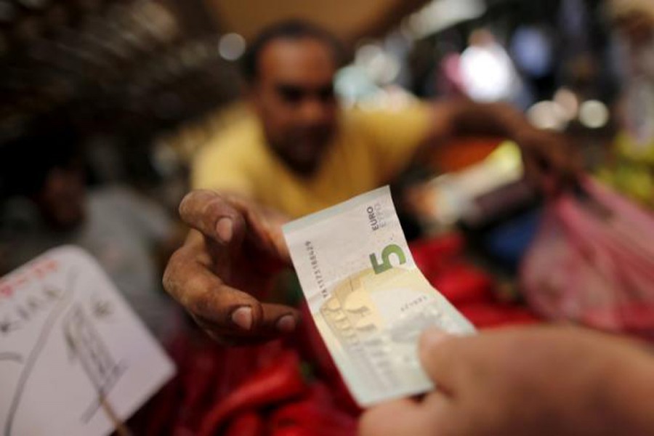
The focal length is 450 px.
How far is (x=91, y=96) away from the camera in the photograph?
173 cm

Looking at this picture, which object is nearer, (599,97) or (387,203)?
(387,203)

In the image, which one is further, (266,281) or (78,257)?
(78,257)

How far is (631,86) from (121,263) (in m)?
1.86

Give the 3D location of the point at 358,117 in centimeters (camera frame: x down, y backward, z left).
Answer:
(-27, -121, -9)

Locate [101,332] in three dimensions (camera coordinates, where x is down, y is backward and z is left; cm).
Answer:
(12, -48, 24)

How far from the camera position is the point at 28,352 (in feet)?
1.38

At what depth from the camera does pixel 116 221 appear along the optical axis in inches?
50.0

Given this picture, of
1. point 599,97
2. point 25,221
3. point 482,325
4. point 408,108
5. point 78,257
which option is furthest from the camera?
point 599,97

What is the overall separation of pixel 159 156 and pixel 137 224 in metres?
1.94

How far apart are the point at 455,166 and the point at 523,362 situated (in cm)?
117

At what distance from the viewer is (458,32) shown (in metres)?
4.16

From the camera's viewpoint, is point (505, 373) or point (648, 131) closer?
point (505, 373)

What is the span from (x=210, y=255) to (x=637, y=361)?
0.30m

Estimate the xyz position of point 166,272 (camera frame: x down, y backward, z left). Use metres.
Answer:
(0.05, -0.40, 0.14)

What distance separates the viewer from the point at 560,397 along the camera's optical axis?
0.78 feet

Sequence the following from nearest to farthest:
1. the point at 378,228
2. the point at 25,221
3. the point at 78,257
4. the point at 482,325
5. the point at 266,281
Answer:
the point at 378,228 → the point at 266,281 → the point at 78,257 → the point at 482,325 → the point at 25,221

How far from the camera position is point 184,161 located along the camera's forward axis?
3.02 meters

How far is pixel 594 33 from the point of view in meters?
2.49

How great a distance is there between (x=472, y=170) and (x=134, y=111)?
1.69 meters

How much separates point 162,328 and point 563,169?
76 centimetres

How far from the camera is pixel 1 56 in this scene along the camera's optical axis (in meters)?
1.12

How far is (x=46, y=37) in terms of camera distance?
3.87ft
